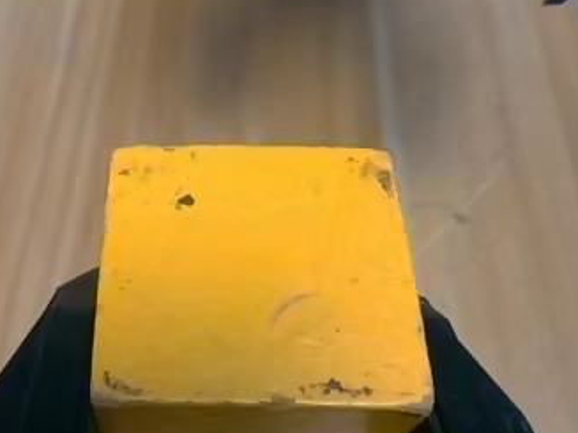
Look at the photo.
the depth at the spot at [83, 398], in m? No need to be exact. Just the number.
0.08
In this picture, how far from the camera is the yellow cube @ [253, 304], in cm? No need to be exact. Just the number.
9
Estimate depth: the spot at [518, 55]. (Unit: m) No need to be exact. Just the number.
0.32
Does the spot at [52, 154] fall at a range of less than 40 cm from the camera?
yes
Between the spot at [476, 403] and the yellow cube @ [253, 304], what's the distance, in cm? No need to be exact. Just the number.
3
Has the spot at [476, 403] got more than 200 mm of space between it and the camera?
no
